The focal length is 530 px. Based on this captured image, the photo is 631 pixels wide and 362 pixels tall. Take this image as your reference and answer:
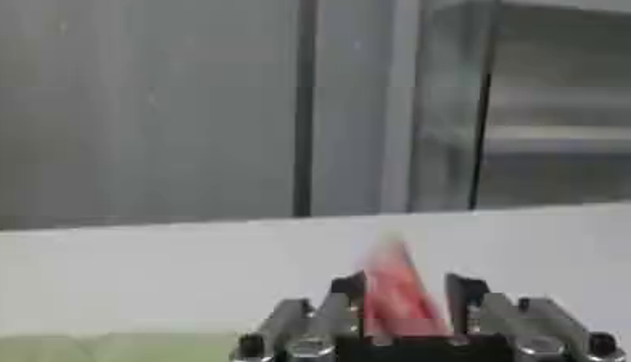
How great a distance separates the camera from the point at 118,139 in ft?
5.777

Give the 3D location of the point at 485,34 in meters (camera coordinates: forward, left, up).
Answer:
(1.126, -0.375, 0.324)

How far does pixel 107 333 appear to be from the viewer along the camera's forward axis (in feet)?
1.297

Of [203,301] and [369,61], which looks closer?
[203,301]

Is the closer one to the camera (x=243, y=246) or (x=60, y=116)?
(x=243, y=246)

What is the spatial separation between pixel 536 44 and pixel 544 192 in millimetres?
502

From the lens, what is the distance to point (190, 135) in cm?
179.8

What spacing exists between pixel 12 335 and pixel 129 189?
1477 mm

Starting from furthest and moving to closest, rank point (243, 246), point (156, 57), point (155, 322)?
point (156, 57) → point (243, 246) → point (155, 322)

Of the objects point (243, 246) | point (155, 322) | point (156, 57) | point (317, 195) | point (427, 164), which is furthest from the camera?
point (317, 195)

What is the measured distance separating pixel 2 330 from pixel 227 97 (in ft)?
4.714

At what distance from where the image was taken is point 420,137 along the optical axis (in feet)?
5.032

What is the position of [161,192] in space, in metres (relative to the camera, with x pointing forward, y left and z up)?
(1.836, 0.502, -0.035)

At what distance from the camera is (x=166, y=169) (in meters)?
1.817

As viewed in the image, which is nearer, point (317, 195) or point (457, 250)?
point (457, 250)

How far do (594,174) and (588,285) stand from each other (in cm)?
148.9

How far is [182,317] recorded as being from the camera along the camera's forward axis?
416 millimetres

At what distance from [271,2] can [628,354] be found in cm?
156.5

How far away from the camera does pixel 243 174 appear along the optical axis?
1867 mm

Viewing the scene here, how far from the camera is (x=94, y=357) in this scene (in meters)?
0.368

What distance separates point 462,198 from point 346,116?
716 mm

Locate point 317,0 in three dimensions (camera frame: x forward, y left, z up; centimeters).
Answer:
(174.4, -1.1, 59.7)

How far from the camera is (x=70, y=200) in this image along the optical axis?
70.66 inches
